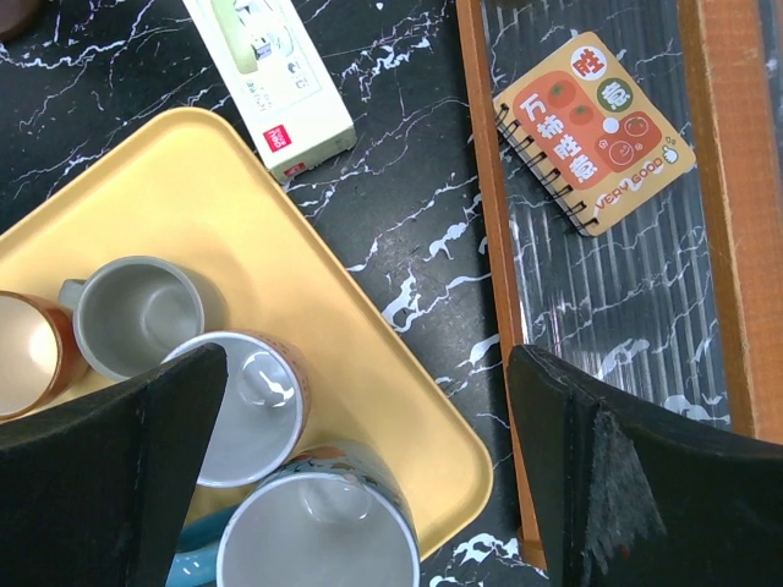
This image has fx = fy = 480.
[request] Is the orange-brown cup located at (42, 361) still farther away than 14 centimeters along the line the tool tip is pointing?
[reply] No.
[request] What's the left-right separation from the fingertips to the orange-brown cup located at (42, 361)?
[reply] 196 millimeters to the left to line up with the orange-brown cup located at (42, 361).
